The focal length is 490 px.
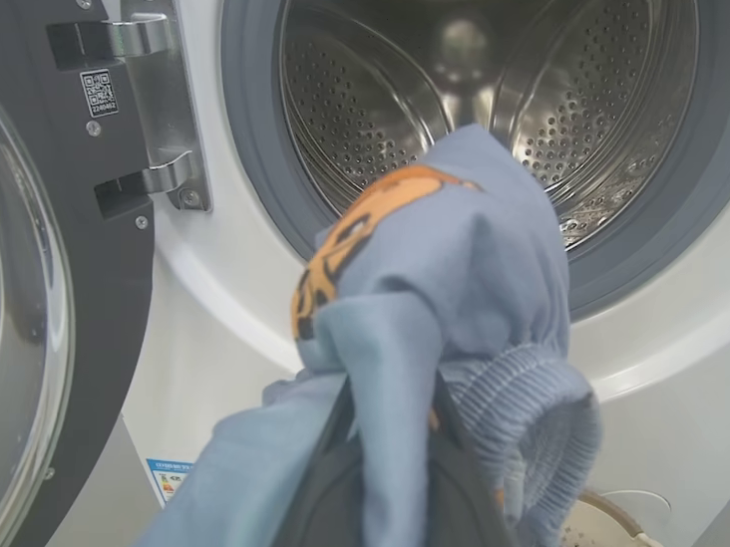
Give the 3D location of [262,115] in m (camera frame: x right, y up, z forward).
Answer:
(-0.057, 0.089, 0.284)

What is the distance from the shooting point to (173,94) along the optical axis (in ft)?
0.906

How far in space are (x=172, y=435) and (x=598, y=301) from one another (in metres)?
0.366

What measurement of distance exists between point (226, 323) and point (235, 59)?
0.574 ft

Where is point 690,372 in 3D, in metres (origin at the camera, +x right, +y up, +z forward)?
(0.244, -0.074, 0.349)

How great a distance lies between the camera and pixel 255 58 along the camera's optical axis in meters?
0.268

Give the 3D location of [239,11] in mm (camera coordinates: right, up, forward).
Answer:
(-62, 132, 255)

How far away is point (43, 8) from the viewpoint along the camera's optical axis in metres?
0.205

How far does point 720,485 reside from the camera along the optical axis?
0.421 metres

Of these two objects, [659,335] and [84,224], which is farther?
[659,335]

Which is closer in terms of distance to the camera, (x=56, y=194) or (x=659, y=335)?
(x=56, y=194)

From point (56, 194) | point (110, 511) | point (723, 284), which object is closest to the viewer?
point (56, 194)

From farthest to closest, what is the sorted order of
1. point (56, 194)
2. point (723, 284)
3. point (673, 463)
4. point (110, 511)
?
1. point (110, 511)
2. point (673, 463)
3. point (723, 284)
4. point (56, 194)

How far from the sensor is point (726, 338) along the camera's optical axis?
330 mm

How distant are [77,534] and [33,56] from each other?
51.7 cm

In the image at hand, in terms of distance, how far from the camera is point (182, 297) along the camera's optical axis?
1.136ft

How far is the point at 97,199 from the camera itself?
0.253m

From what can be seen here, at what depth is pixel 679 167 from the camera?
30.7 cm

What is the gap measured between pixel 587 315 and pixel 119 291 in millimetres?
305

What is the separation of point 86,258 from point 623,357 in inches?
14.14

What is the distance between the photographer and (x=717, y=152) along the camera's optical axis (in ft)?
0.907

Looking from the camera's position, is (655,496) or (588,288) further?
(655,496)
